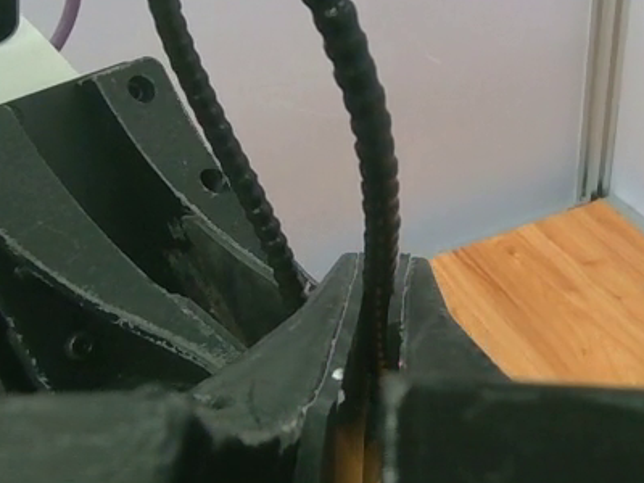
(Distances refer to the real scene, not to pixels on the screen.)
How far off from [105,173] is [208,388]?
12.2cm

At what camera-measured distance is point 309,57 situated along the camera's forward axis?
0.68 meters

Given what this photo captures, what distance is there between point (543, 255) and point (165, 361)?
675 millimetres

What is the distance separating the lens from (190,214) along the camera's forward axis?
18.5cm

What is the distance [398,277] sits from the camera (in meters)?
0.12

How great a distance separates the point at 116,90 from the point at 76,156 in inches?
0.80

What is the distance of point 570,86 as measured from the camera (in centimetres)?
79.4

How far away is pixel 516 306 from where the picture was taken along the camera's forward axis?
713mm

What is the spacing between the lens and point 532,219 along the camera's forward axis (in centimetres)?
88.9

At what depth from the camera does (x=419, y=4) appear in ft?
2.23

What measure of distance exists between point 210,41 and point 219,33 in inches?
0.46

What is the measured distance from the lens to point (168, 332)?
0.513ft

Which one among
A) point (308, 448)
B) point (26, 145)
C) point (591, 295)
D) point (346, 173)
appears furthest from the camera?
point (346, 173)

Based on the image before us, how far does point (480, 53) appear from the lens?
73.4cm

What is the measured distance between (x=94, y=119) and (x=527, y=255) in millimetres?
657

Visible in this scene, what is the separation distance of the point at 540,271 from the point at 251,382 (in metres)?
0.71

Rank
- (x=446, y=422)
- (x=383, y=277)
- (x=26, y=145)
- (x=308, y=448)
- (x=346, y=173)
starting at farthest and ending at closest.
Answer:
(x=346, y=173), (x=26, y=145), (x=383, y=277), (x=308, y=448), (x=446, y=422)

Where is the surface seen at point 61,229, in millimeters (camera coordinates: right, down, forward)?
(-59, -3, 166)

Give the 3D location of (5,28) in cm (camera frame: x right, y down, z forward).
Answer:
(-8.3, -5.7, 19.0)

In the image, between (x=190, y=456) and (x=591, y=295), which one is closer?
(x=190, y=456)

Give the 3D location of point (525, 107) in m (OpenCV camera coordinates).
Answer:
(0.243, -0.159, 0.791)

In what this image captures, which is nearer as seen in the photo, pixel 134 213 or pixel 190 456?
pixel 190 456

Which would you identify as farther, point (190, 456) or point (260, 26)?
point (260, 26)
